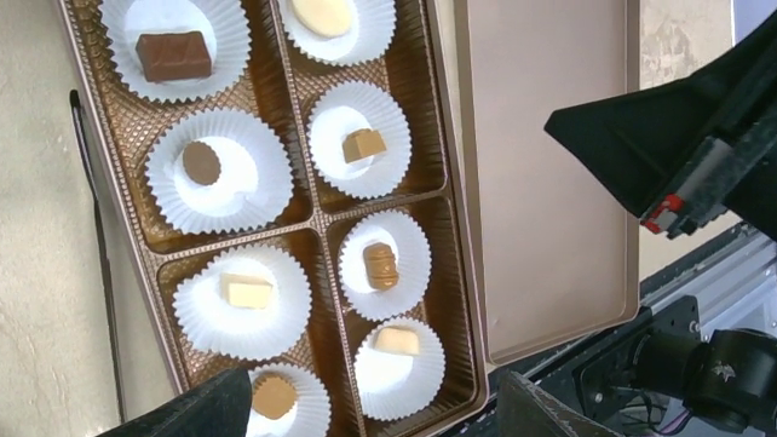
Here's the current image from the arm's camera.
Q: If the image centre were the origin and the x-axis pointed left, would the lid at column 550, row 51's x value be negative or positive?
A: Negative.
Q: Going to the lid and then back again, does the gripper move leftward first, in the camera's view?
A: No.
